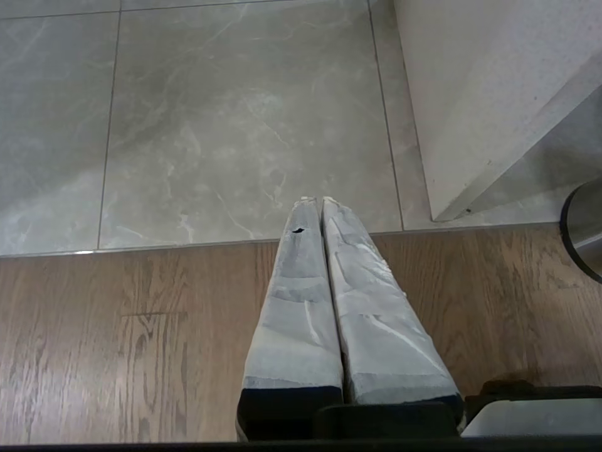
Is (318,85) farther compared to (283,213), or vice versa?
(318,85)

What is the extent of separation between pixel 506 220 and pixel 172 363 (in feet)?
2.316

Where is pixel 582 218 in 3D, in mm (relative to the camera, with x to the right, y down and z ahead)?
(512, -14, 762)

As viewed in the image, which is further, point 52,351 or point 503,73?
point 52,351

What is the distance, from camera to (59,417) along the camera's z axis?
27.39 inches

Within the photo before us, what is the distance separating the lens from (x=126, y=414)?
69.8 centimetres

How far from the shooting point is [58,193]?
0.834m

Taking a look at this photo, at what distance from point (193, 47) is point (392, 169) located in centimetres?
55.2

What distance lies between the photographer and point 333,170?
2.842 ft

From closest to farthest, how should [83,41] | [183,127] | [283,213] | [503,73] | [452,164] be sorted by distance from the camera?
[503,73], [452,164], [283,213], [183,127], [83,41]

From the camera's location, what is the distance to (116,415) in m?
0.697

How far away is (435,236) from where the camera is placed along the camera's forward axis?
2.699 ft

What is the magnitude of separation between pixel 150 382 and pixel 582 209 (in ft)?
2.783

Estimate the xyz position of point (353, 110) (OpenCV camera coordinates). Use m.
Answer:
(0.115, -0.254, 0.917)

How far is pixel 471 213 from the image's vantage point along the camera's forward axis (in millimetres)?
838

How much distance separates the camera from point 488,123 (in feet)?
1.909

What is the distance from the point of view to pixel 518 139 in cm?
52.1

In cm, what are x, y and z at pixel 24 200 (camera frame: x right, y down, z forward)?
(-58.2, -5.3, 82.7)

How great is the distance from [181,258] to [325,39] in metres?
0.617

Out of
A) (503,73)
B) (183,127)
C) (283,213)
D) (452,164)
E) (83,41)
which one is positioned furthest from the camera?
(83,41)

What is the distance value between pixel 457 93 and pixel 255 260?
0.462 meters

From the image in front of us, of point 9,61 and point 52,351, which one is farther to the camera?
point 9,61
